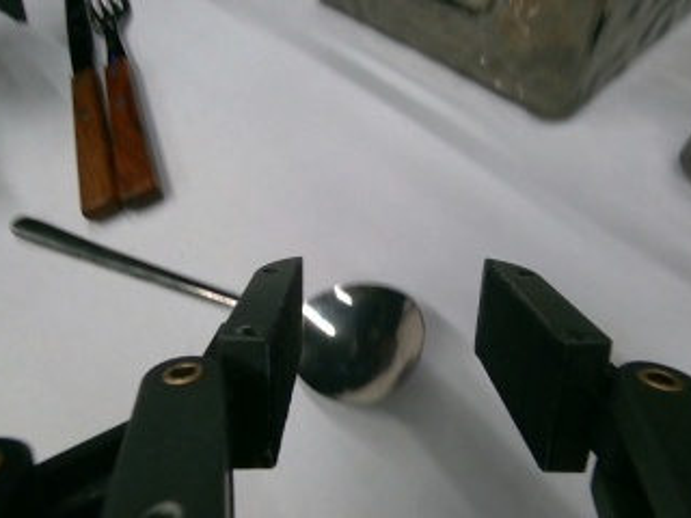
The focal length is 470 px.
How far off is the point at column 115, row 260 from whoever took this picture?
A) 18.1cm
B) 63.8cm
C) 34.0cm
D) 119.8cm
A

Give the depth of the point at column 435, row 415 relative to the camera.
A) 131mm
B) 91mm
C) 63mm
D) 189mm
A

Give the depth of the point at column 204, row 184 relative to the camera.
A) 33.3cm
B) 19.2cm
B

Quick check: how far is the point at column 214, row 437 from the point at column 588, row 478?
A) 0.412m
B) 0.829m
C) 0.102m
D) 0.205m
C

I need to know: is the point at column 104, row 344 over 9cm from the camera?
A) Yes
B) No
A

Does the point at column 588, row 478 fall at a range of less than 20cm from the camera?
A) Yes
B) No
A

